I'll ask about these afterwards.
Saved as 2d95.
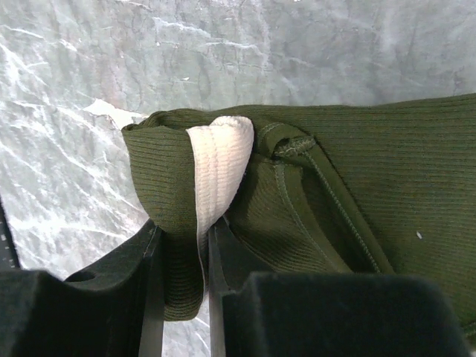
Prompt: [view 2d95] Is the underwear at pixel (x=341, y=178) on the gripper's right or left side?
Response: right

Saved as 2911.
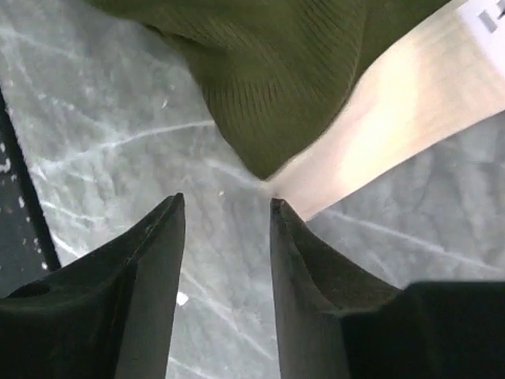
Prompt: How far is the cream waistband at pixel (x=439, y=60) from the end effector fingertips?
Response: 3.3 in

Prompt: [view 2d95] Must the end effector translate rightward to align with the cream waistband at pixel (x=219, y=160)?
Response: yes

